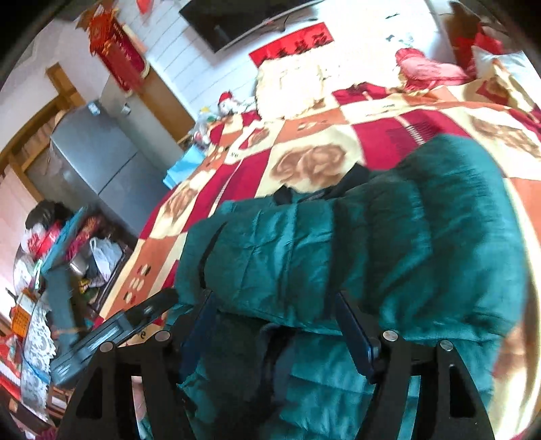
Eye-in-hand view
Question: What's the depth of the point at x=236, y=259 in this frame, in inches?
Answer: Roughly 9.4 inches.

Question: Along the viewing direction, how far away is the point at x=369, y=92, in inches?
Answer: Estimated at 24.9 inches.

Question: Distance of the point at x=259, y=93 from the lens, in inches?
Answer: Close to 33.8 inches.

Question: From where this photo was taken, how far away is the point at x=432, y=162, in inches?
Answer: About 4.6 inches.

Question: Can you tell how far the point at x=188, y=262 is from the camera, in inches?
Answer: Approximately 12.9 inches.

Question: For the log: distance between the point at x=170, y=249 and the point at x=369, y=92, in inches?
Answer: Looks like 36.8 inches.

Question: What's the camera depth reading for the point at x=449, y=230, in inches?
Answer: About 3.5 inches from the camera.

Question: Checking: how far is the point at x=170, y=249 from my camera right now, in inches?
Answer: Roughly 20.9 inches from the viewpoint.

